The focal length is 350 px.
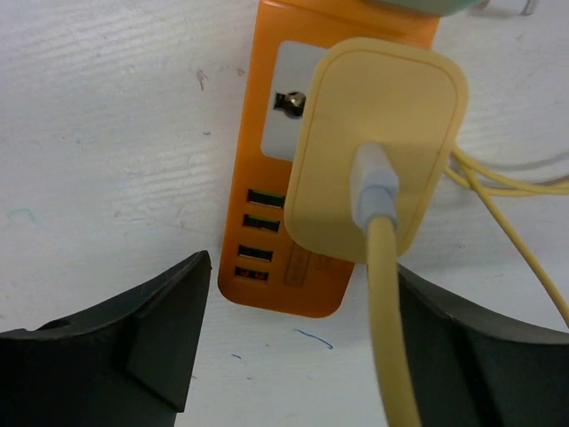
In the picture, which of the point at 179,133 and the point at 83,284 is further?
the point at 83,284

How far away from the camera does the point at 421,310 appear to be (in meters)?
0.090

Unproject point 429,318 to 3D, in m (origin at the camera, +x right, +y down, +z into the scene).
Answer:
(0.034, 0.024, 0.085)

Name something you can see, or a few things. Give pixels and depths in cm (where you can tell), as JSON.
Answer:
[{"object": "orange strip", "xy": [320, 299], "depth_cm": 13.4}, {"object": "yellow plug", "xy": [378, 147]}]

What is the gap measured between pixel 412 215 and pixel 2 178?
0.172 m

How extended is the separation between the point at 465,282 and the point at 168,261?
14.1 centimetres

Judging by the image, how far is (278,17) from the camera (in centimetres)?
9.4

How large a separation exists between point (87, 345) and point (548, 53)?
0.529ft

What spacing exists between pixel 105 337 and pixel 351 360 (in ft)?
0.491

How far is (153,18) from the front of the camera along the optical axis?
122 millimetres

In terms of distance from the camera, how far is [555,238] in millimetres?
152

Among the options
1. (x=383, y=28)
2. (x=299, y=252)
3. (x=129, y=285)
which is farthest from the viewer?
(x=129, y=285)

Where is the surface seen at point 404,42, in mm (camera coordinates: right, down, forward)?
(31, -49, 97)

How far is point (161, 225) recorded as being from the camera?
15.8 cm

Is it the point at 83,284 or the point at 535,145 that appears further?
the point at 83,284

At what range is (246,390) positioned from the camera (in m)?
0.203

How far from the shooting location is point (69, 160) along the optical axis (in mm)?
146

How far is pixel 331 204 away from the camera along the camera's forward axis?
71 mm
